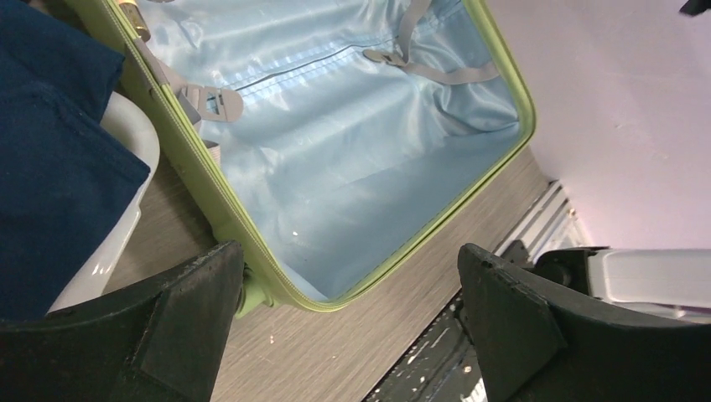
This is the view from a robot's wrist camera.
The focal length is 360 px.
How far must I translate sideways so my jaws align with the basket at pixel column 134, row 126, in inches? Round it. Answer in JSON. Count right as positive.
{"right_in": -5}
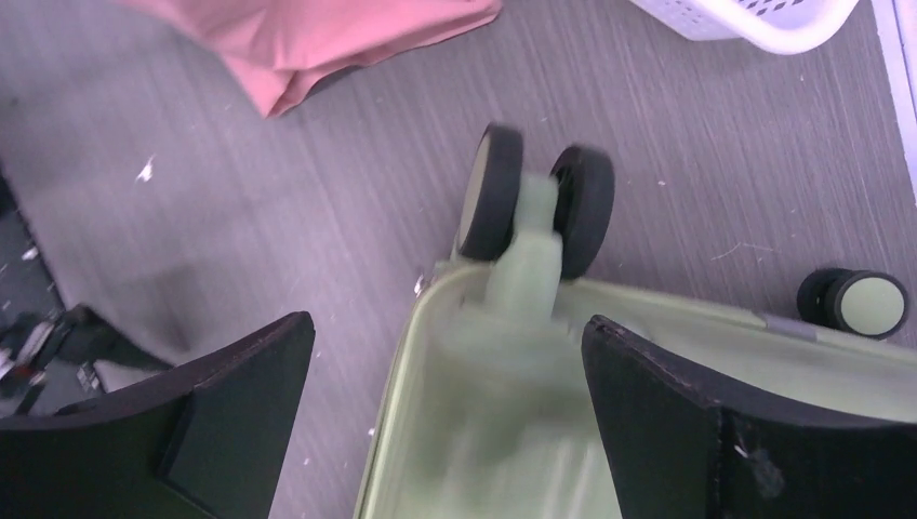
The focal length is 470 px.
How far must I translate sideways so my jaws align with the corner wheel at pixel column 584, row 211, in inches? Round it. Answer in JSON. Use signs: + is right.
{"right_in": 2}
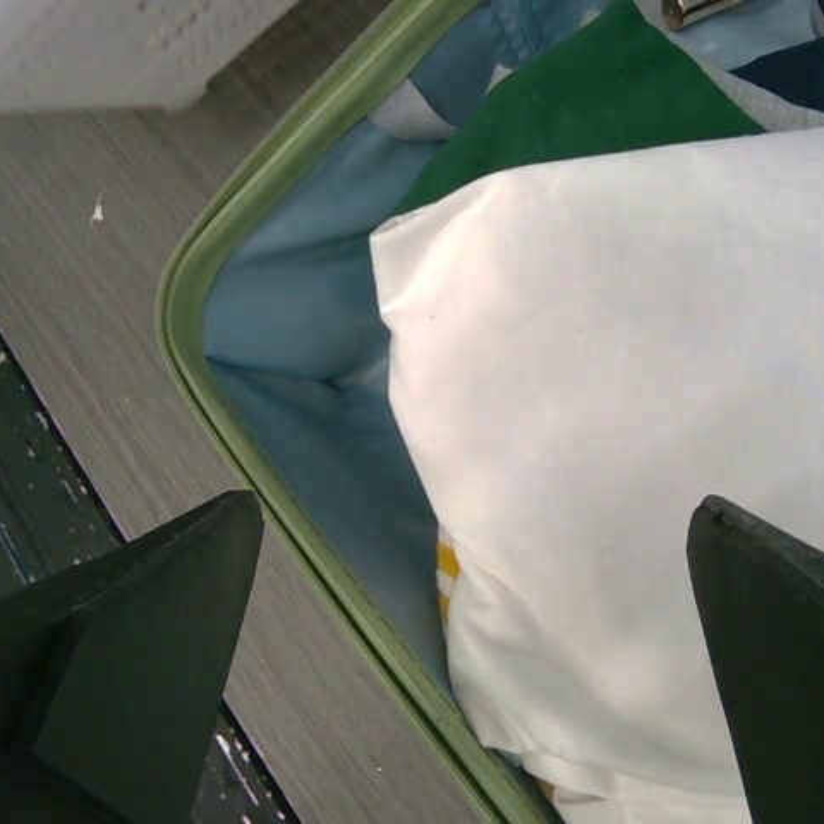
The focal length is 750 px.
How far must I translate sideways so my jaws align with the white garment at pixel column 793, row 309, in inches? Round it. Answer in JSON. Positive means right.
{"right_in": 4}
